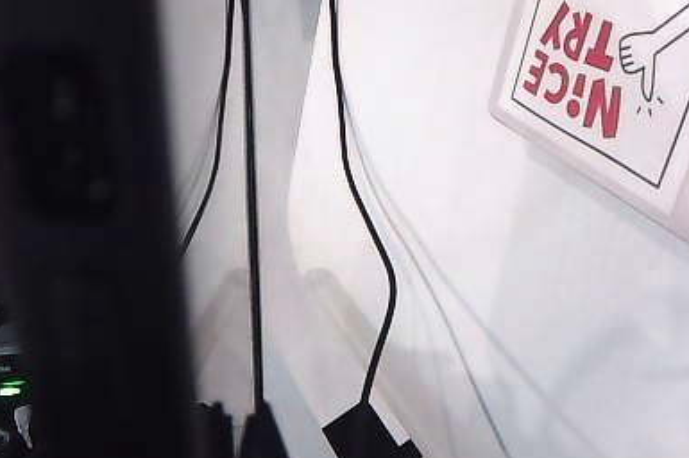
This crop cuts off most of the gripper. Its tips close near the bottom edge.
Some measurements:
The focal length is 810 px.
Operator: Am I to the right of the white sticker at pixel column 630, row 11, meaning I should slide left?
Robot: No.
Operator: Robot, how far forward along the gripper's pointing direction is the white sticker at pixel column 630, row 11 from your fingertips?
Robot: 18.4 cm.
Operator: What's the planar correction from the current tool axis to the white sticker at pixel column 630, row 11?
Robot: 11.6 cm right / 2.5 cm down.
